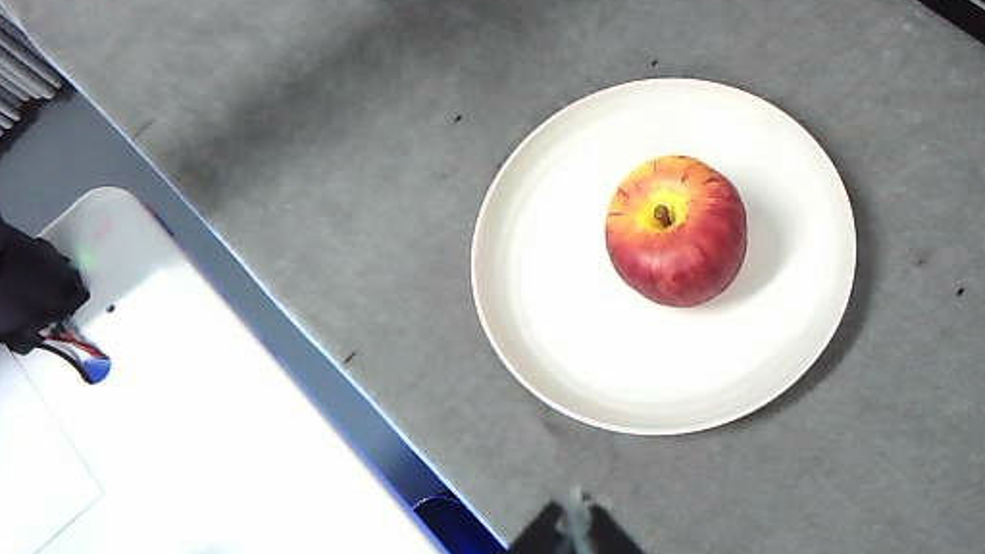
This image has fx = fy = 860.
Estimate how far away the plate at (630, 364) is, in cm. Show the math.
Real size ≈ 20.1 cm
Edges: (472, 256), (855, 256)
Size in the image = 855 - 472 = 383 px
Depth = focal length × real size / size in the image = 860 × 20.1 / 383 = 45.1 cm
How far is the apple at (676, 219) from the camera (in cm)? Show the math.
Real size ≈ 7.2 cm
Edges: (676, 156), (676, 304)
Size in the image = 304 - 156 = 148 px
Depth = focal length × real size / size in the image = 860 × 7.2 / 148 = 41.8 cm
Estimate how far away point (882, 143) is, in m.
0.472
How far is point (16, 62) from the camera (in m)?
1.236
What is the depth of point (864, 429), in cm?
43.2
